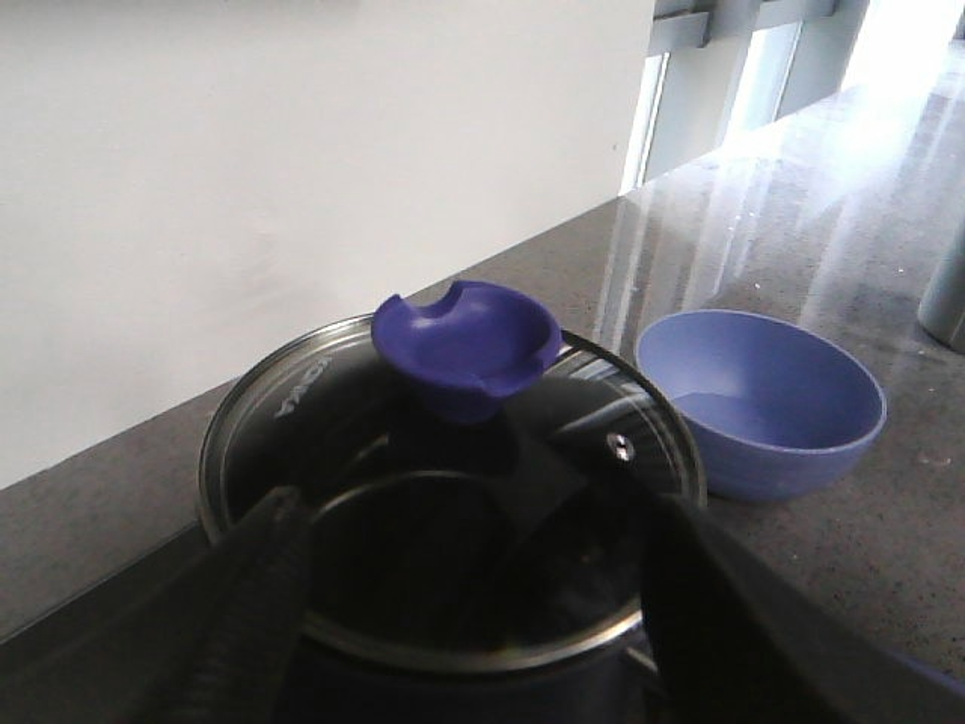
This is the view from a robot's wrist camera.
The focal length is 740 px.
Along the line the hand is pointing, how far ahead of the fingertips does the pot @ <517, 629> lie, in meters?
About 0.059 m.
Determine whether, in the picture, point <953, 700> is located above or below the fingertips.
Below.
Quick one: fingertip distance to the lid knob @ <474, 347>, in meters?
About 0.132 m.
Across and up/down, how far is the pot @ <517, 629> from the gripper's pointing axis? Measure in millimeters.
Right by 10 mm and down by 71 mm.
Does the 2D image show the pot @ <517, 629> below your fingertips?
Yes.
